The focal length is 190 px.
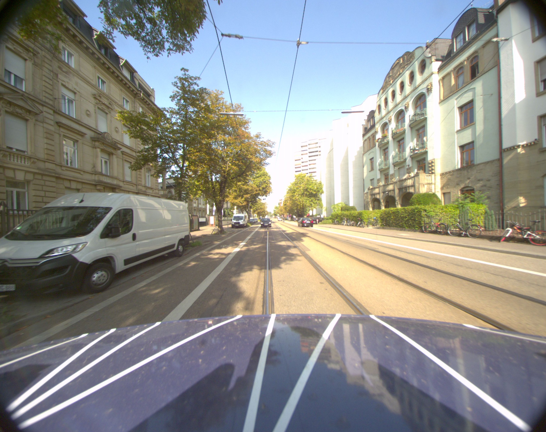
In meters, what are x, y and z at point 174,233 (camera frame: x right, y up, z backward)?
(-4.11, -0.63, -7.89)

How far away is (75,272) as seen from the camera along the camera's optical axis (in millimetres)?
3913

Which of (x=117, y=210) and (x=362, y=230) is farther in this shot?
(x=362, y=230)

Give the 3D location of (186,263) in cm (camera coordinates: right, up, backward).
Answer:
(-355, -183, -781)

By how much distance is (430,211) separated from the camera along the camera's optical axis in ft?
44.4

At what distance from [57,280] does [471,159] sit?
2708 centimetres

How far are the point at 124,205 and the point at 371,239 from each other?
1319cm

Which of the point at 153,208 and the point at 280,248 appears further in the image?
the point at 280,248

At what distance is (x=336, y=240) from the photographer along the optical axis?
12.7 metres

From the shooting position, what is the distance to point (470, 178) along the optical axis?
16.1 metres

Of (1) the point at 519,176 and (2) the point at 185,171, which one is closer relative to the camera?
(2) the point at 185,171

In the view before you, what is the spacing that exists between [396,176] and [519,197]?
1250cm

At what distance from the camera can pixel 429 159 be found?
19410mm

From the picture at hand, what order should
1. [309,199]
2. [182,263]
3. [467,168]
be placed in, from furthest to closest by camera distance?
[309,199] > [467,168] > [182,263]

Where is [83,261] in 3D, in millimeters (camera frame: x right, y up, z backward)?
(-4064, -913, -4098)

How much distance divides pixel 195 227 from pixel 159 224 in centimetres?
1774

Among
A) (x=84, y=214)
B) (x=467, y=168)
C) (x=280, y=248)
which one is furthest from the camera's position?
(x=467, y=168)

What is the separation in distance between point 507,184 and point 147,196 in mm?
33398

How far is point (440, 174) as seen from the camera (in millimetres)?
18747

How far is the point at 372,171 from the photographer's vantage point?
31.2m

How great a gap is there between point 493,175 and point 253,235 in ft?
63.1

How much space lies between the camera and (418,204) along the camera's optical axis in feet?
50.7

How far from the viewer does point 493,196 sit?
570 inches
